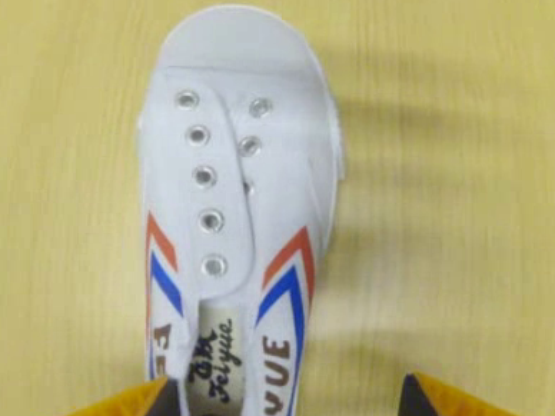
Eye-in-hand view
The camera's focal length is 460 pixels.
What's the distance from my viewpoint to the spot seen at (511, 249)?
around 0.216 m
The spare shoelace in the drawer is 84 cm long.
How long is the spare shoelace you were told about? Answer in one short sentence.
The spare shoelace is 84 cm long.
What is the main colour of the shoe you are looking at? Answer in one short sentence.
The shoe is mainly white.
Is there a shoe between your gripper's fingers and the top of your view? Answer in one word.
Yes
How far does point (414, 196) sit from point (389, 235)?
around 0.025 m
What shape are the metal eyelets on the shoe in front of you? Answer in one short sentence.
The eyelets are round.
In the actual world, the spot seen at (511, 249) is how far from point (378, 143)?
around 0.094 m
